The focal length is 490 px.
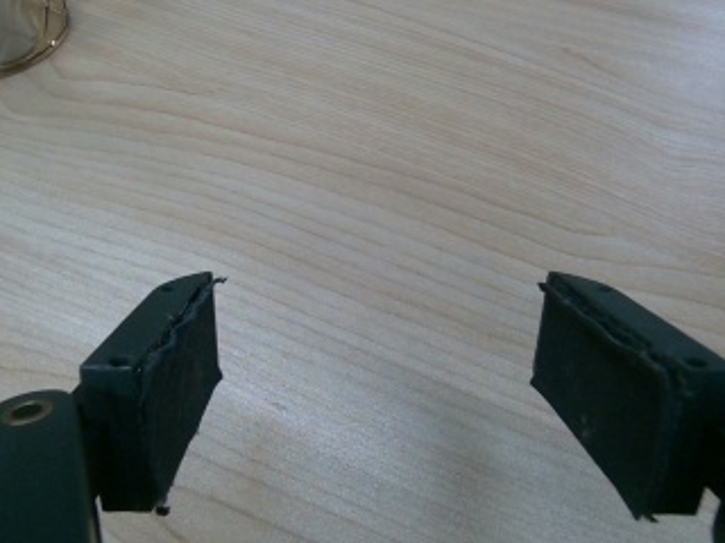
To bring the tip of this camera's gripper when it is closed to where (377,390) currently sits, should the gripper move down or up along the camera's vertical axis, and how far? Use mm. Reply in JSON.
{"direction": "down", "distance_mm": 27}

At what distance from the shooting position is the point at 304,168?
0.178 m

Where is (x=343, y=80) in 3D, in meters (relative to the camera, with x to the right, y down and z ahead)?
(-0.008, -0.080, 0.205)

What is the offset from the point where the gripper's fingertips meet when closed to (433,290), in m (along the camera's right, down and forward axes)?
(0.020, 0.000, 0.042)

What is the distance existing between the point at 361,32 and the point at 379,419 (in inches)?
6.78

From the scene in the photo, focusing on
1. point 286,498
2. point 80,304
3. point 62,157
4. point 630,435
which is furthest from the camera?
point 62,157

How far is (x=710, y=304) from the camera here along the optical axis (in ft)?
0.515

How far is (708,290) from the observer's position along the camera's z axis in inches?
6.28

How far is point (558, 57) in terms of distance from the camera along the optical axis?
21.7cm

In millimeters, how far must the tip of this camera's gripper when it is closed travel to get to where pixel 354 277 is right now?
44

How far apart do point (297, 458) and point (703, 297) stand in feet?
0.435

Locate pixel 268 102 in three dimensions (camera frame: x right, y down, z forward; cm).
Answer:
(-3.8, -6.8, 19.5)

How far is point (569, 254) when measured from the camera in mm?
164

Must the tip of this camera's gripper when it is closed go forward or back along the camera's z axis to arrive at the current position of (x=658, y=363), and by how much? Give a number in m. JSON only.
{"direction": "back", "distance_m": 0.045}

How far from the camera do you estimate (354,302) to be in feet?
0.496

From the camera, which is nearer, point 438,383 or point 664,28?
point 438,383

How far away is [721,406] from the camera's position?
0.066m

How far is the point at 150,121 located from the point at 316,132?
65 millimetres

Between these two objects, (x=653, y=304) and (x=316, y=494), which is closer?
(x=316, y=494)

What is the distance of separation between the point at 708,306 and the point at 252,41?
201 mm

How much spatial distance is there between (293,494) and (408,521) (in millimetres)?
29

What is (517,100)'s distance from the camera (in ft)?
0.663

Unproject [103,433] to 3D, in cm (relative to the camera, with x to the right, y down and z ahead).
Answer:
(-3.5, 2.2, 6.5)

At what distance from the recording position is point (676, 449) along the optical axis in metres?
0.067

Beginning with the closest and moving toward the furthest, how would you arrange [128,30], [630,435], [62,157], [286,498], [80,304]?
[630,435], [286,498], [80,304], [62,157], [128,30]

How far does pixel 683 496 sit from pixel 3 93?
25.0 cm

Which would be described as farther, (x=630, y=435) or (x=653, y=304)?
(x=653, y=304)
